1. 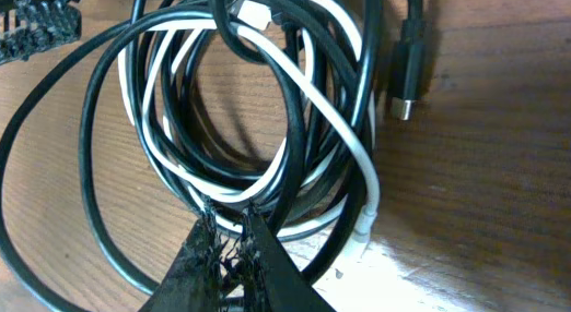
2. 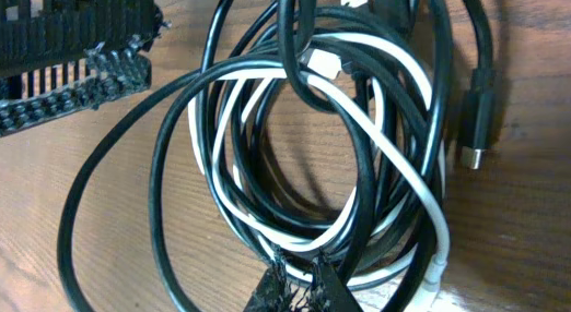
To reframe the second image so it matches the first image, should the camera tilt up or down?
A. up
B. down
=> B. down
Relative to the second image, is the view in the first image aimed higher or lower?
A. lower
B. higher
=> A. lower
